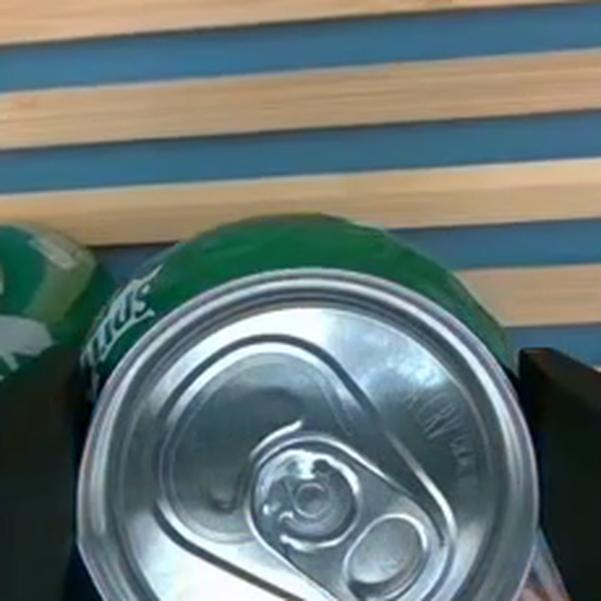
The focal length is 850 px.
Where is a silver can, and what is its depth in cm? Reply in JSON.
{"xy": [307, 479], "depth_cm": 9.2}
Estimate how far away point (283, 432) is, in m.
0.092
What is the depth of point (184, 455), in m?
0.092
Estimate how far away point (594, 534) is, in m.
0.087
